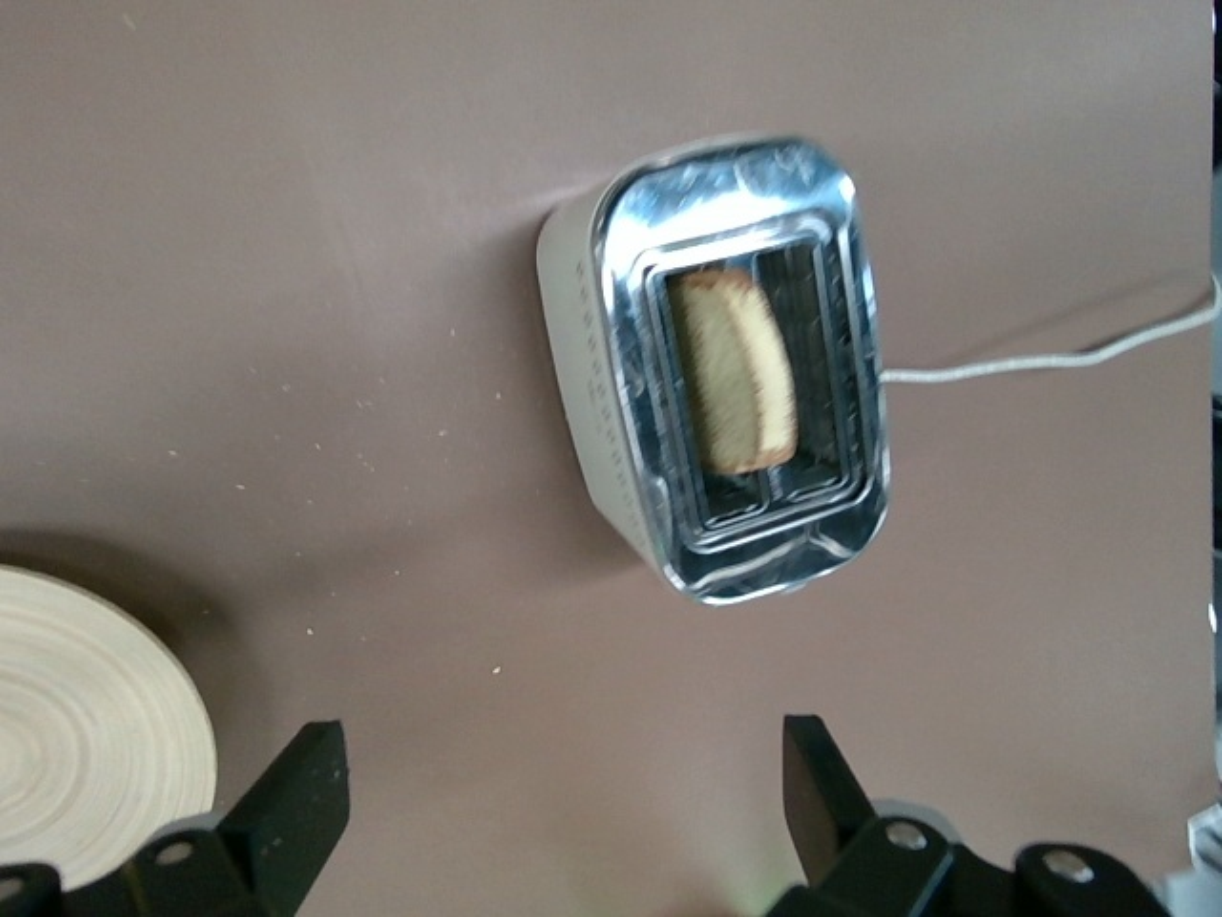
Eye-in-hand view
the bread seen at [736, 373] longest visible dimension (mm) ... 105
